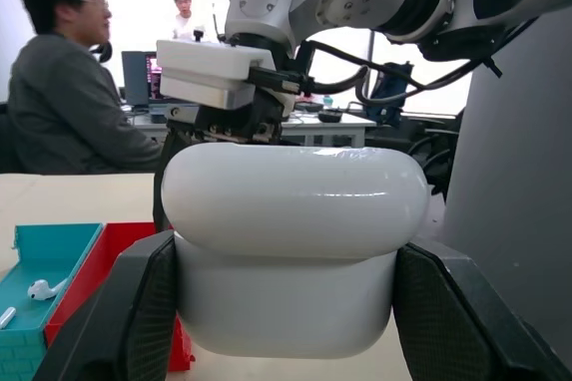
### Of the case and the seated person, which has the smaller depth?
case

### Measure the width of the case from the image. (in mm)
49

